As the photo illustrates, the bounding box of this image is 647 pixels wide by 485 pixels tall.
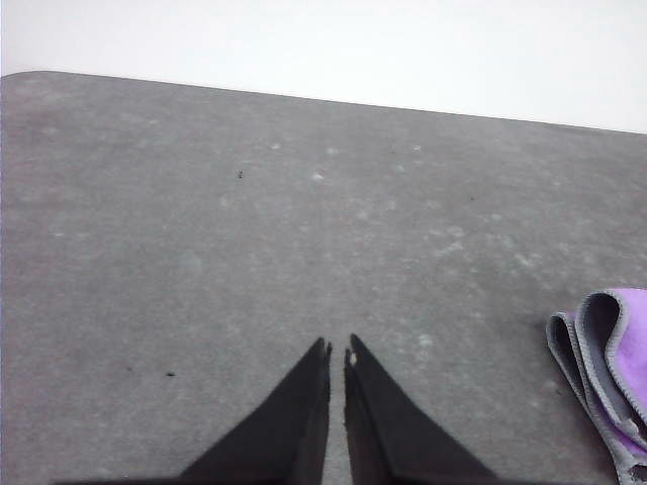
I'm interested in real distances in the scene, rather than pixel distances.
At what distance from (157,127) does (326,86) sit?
27.0 centimetres

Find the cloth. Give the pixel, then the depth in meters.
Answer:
(607, 374), 0.266 meters

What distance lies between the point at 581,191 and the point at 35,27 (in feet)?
2.423

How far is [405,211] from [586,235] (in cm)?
17.4

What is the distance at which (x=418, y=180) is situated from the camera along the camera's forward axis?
50.3 cm

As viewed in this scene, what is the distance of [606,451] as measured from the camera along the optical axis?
9.54 inches

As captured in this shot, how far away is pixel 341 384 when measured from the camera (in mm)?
116

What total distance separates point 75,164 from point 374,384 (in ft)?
1.421

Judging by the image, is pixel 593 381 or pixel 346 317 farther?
pixel 346 317

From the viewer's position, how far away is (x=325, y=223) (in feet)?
1.321

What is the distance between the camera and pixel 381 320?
12.05 inches

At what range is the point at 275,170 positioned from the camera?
478mm

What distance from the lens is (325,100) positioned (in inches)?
27.74

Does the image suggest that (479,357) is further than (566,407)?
Yes

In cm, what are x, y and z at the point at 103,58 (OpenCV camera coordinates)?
(-33.0, -26.1, 65.5)

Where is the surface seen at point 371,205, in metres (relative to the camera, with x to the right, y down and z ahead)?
(0.034, -0.035, 0.441)

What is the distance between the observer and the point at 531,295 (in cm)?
35.1

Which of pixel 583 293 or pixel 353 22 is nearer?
pixel 583 293
